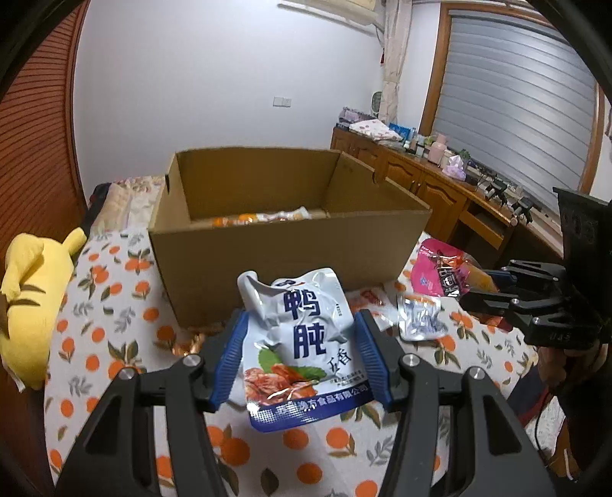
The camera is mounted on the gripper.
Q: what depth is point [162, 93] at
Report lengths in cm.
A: Roughly 128.9 cm.
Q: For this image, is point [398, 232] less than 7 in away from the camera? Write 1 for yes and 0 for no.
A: 0
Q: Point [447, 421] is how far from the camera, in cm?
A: Roughly 16.6 cm.
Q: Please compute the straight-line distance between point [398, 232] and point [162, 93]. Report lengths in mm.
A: Roughly 2044 mm.
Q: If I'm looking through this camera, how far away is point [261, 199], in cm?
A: Roughly 41.9 cm.
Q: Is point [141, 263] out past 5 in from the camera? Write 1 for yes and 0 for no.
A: 1
